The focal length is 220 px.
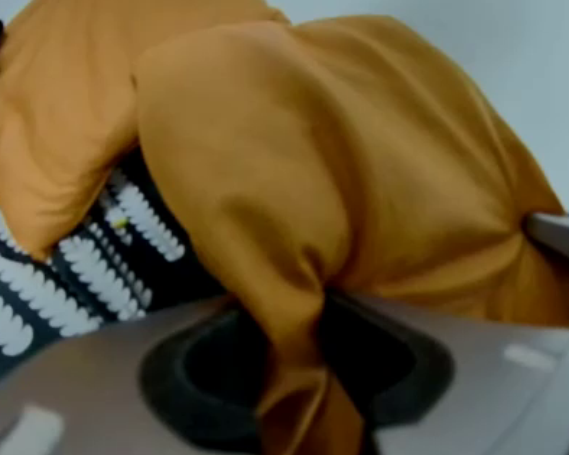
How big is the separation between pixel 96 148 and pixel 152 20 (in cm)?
17.2

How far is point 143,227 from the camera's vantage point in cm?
34.4

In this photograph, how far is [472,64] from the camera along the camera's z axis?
8.55 inches

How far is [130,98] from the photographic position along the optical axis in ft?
0.621

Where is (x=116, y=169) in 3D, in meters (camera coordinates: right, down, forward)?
(-0.312, -0.094, 0.336)

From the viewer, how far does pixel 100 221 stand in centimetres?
29.5

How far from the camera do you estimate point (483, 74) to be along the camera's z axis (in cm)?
22.0

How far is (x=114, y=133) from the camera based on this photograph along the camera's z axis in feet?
0.646

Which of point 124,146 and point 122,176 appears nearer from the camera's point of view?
point 124,146

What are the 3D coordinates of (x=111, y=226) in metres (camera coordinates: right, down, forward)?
(-0.284, 0.008, 0.311)

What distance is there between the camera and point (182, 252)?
1.206 ft

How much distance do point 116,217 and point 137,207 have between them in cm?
4.1

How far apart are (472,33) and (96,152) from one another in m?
0.567

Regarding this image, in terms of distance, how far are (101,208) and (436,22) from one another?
24.94 inches

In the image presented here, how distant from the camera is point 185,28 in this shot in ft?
0.613

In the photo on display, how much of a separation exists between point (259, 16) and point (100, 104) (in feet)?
0.817

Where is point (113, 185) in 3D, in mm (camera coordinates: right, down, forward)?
(-308, -63, 330)

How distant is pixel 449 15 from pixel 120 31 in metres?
0.480

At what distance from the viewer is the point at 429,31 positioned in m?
0.212
